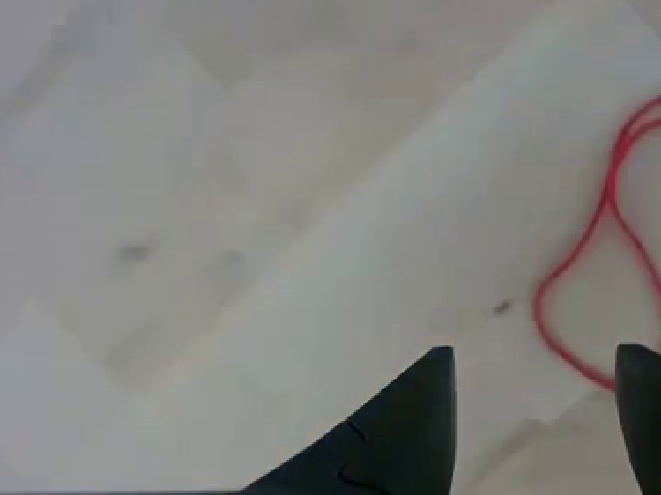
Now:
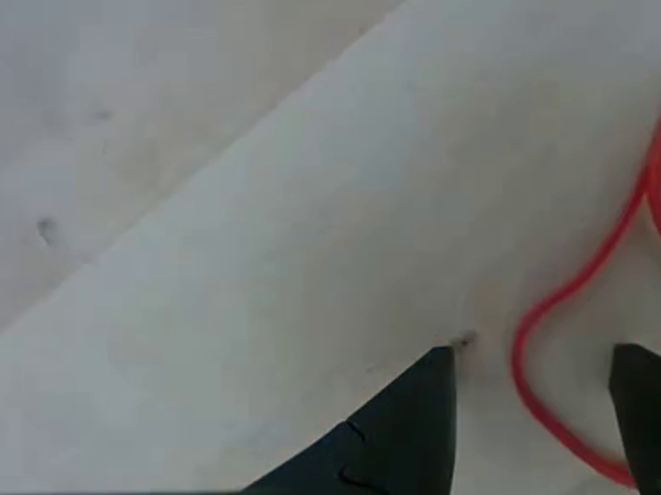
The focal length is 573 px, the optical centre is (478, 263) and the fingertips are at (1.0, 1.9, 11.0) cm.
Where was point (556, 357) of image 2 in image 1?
[563, 312]
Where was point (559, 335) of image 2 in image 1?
[563, 297]
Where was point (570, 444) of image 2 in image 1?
[582, 371]
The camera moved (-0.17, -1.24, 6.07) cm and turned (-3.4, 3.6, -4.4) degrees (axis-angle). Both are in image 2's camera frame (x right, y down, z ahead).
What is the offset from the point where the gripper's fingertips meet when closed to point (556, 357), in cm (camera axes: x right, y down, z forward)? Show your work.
Match in image 1: (563, 312)
Lens distortion: small
Corrected for the turn = (563, 312) rotated by (3.4, -3.6, 4.4) degrees = (524, 283)
Parallax in y = 283 − 357 = -74 px
Pixels from centre = 283 − 263 = 20 px
Depth = (focal length × move down − pixels from centre × move ahead) ÷ parallax = (573 × (-1.24) − 20 × 6.07) ÷ (-74) = (-710.52 − 121.4) ÷ (-74) = -831.92 ÷ (-74) = 11.2 cm
Right of the camera = (x − centre x) × depth ÷ focal length = (556 − 478) × 11.2 ÷ 573 = 1.5 cm
Down from the camera = (y − centre y) × depth ÷ focal length = (357 − 263) × 11.2 ÷ 573 = 1.8 cm
Offset = (right, down, depth) − fingertips = (1.5, 1.8, 11.2) − (1.0, 1.9, 11.0) = (0.5, -0.1, 0.2) cm
Is that point where the fingertips would close? yes
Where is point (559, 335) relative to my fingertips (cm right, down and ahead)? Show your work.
Match in image 1: (563, 297)
Lens distortion: small
Corrected for the turn = (563, 297) rotated by (3.4, -3.6, 4.4) degrees = (525, 268)
Parallax in y = 268 − 335 = -67 px
Pixels from centre = 268 − 263 = 5 px
Depth = (focal length × move down − pixels from centre × move ahead) ÷ parallax = (573 × (-1.24) − 5 × 6.07) ÷ (-67) = (-710.52 − 30.35) ÷ (-67) = -740.87 ÷ (-67) = 11.1 cm
Right of the camera = (x − centre x) × depth ÷ focal length = (559 − 478) × 11.1 ÷ 573 = 1.6 cm
Down from the camera = (y − centre y) × depth ÷ focal length = (335 − 263) × 11.1 ÷ 573 = 1.4 cm
Offset = (right, down, depth) − fingertips = (1.6, 1.4, 11.1) − (1.0, 1.9, 11.0) = (0.6, -0.5, 0.1) cm
Is that point where the fingertips would close? yes
